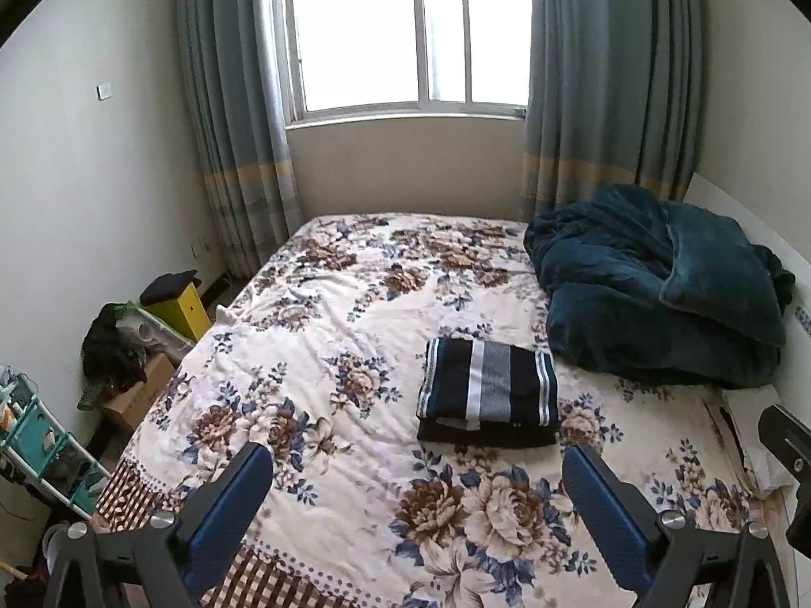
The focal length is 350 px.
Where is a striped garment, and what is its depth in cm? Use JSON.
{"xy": [478, 382], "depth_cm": 80.6}
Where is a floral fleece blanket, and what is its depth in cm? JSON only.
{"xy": [395, 564], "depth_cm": 51.5}
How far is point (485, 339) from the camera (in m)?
0.970
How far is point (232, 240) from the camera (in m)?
1.890
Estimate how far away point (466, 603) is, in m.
0.456
